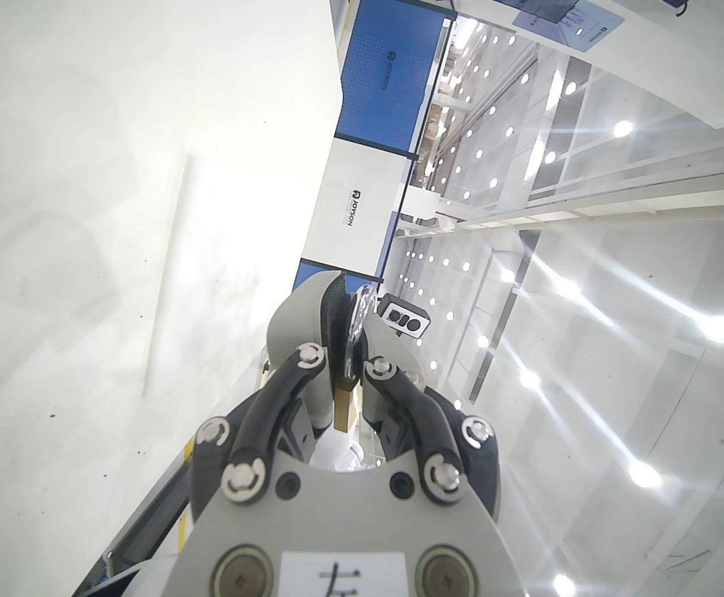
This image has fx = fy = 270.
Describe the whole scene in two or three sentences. A grey and black robot gripper extends up from the bottom of the view, with a small clear, shiny item between its closed fingertips and a white label with a black character on its base. A large, plain white surface fills the left side, while blue and white panels with printed logos stand near the top centre. On the right is the high white ceiling of a large indoor space, dotted with many bright lights.
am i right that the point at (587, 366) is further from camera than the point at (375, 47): Yes.
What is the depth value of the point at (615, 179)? 5.12 m.
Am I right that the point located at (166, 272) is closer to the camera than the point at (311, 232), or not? Yes.
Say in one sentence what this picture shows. A robot gripper holds a small transparent item beside a large white surface in a brightly lit hall with blue and white panels.
